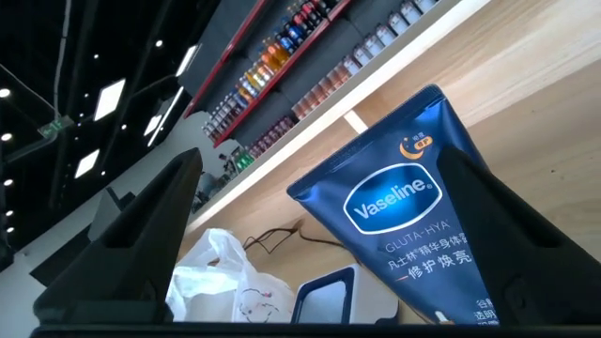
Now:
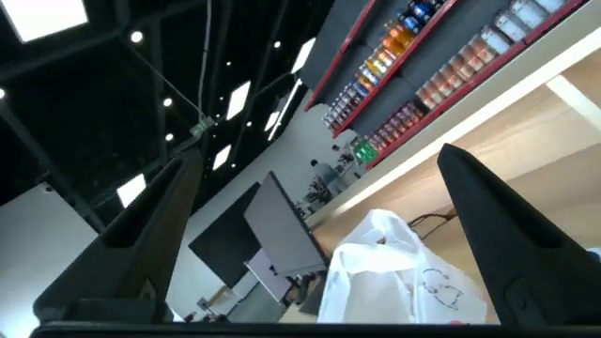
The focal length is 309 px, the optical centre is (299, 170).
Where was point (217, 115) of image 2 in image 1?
[80, 115]
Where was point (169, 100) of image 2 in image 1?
[6, 91]
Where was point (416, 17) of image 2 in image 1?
[291, 38]
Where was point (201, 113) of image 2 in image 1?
[56, 110]
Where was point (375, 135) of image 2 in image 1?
[254, 146]
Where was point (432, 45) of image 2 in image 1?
[306, 66]
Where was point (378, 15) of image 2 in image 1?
[257, 31]
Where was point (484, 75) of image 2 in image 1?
hidden
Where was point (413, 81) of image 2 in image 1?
[290, 96]
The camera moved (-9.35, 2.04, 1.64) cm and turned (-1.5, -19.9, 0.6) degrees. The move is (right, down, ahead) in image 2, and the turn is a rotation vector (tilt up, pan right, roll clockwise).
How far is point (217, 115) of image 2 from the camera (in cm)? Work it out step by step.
In image 1: (80, 115)
Lens distortion: small
Without the rotation = (80, 115) rotated by (1.5, 19.9, -0.6) degrees = (213, 117)
Disparity in x = 213 - 217 = -4 px, too small to triangulate
Estimated depth ~ 515.8 cm
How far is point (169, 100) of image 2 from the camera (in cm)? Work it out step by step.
In image 1: (6, 91)
Lens distortion: small
Without the rotation = (6, 91) rotated by (1.5, 19.9, -0.6) degrees = (163, 102)
Disparity in x = 163 - 169 = -6 px, too small to triangulate
Estimated depth ~ 426.5 cm
